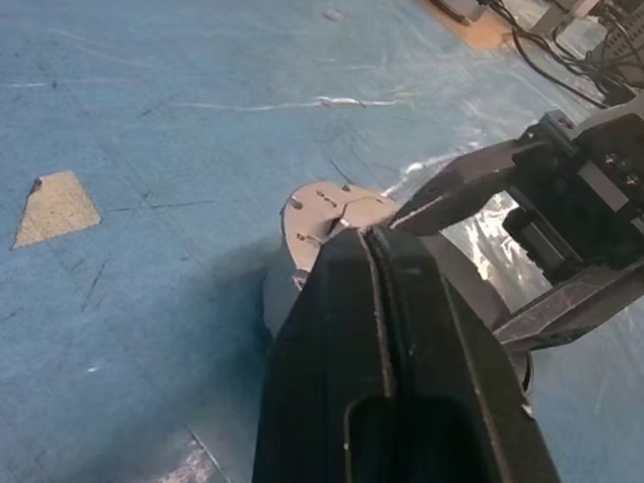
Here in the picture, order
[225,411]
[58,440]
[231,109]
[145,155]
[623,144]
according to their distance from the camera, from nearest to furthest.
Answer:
[58,440] → [225,411] → [623,144] → [145,155] → [231,109]

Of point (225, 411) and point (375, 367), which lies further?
point (225, 411)

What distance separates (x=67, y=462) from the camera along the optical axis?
123 mm

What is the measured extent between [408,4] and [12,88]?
1.633 feet

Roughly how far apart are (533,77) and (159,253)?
624mm

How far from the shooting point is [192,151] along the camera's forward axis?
0.722 ft

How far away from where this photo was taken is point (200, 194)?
0.21m

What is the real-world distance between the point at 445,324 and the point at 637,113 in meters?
0.16

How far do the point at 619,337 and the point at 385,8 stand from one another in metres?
0.37

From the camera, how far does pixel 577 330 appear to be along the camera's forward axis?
0.16m

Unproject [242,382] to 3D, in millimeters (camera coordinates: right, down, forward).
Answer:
(-24, 43, 162)

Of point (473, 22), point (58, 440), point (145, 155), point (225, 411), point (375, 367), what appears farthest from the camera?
point (473, 22)

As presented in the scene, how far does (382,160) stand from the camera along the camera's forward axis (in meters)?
0.30

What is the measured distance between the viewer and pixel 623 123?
0.598 feet

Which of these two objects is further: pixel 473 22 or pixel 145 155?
pixel 473 22

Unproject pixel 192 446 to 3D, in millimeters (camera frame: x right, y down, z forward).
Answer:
(-34, 54, 142)

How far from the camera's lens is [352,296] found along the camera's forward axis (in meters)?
0.07

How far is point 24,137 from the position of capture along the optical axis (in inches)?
7.01

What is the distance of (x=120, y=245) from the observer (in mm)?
170

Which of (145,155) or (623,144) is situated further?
(145,155)

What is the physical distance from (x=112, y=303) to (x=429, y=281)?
0.11 meters

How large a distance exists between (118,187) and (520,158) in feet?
0.48

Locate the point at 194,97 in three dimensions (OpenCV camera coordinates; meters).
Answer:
(-0.060, -0.068, 0.246)
